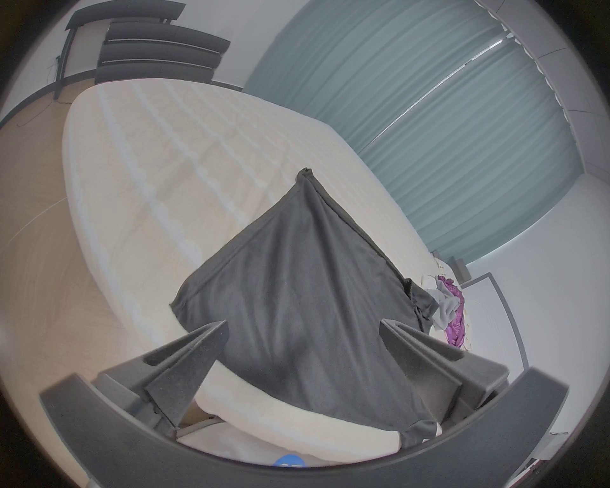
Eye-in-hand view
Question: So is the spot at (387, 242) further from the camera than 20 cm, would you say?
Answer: Yes

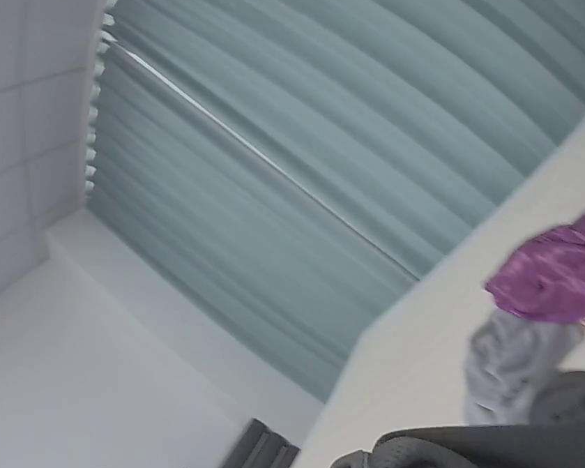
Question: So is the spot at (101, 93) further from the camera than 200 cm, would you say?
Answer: Yes

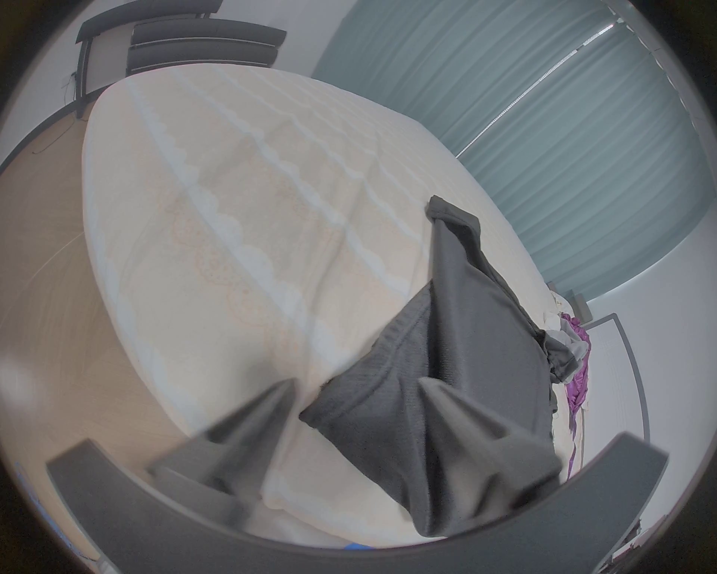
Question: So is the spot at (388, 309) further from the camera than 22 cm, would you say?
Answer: No

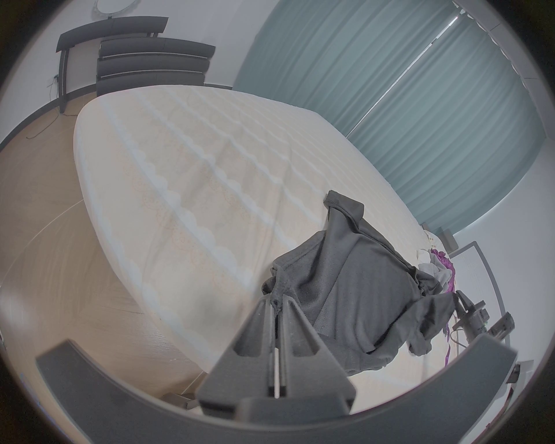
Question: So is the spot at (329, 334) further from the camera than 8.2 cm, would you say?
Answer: Yes

